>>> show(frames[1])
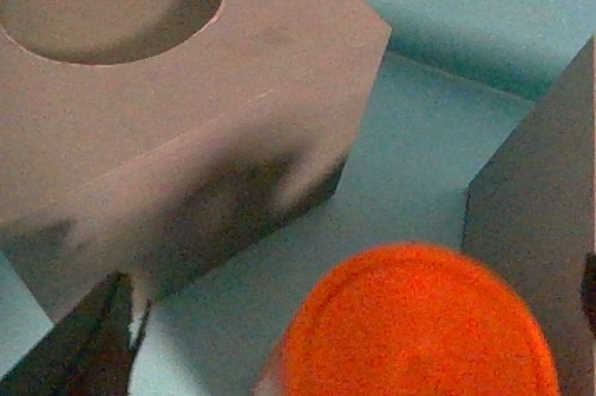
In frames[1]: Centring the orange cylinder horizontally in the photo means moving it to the left.
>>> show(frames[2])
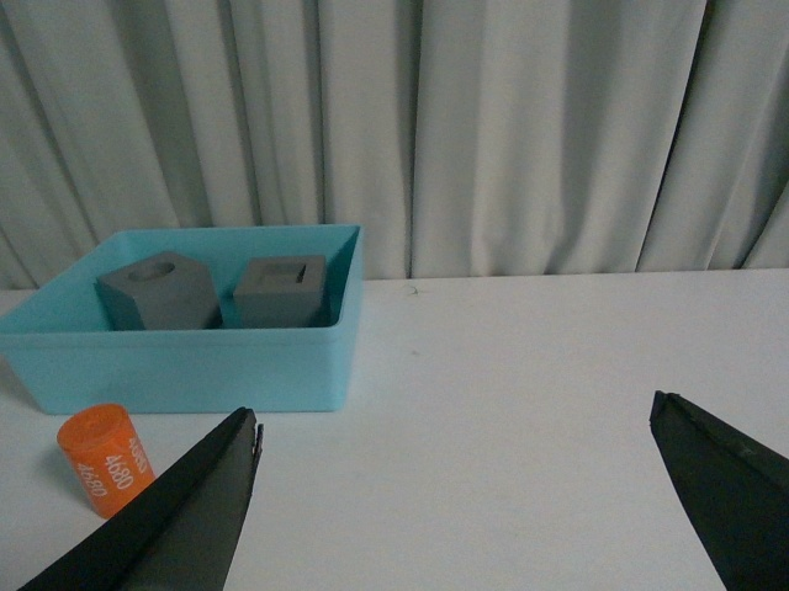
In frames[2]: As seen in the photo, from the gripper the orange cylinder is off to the left.
